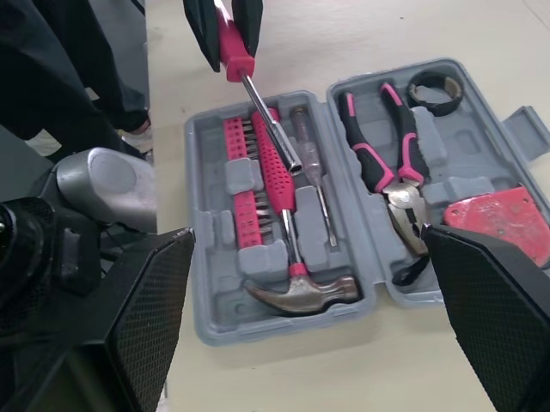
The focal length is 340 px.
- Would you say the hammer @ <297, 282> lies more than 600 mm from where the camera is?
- No.
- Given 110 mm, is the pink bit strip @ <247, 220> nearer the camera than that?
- No.
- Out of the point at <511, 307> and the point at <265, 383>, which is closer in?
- The point at <511, 307>.
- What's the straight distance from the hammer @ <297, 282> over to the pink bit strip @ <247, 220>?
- Approx. 61 mm.
